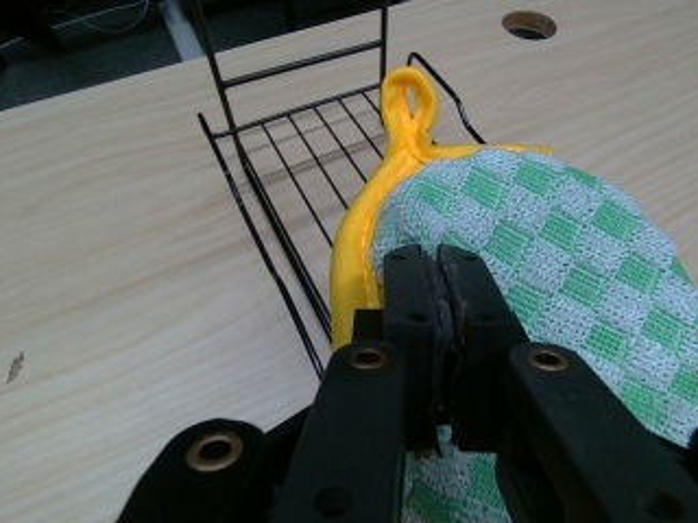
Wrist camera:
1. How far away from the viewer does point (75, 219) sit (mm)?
Point (75, 219) sits about 309 mm away.
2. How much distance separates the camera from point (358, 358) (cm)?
Point (358, 358) sits about 7.3 cm away.
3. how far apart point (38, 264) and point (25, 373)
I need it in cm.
Roughly 6.9 cm.
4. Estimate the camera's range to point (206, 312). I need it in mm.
266 mm or so.
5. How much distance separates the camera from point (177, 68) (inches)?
About 15.5 in.
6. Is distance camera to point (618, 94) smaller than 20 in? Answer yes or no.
yes
